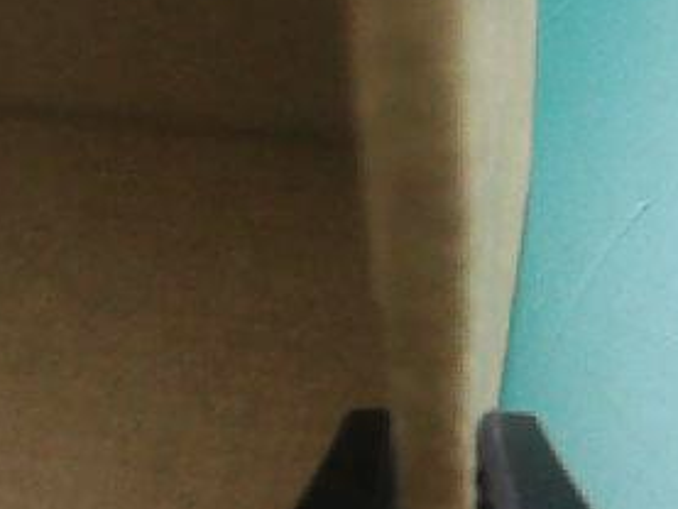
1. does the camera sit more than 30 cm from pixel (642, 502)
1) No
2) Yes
1
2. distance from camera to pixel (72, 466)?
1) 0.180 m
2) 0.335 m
1
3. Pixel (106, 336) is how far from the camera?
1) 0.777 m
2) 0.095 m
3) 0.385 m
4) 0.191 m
4
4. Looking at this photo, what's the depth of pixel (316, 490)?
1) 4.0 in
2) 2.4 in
1
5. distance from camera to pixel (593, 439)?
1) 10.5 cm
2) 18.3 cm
2
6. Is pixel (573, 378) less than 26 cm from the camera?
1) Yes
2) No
1
